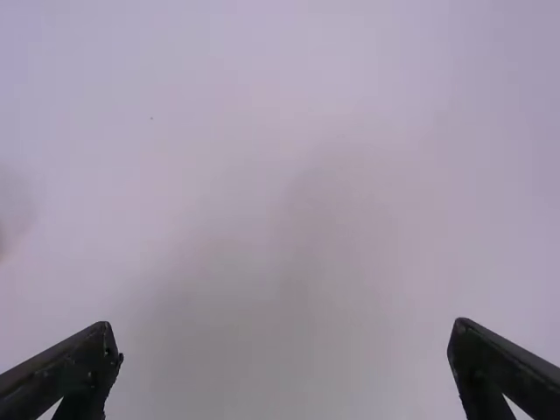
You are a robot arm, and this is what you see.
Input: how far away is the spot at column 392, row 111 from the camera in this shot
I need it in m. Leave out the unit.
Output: 0.21
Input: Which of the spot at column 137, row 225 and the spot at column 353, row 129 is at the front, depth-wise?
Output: spot at column 137, row 225
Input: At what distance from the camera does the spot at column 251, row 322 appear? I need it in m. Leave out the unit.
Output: 0.18
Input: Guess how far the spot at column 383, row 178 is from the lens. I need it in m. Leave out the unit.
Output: 0.21
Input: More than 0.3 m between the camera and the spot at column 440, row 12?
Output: no
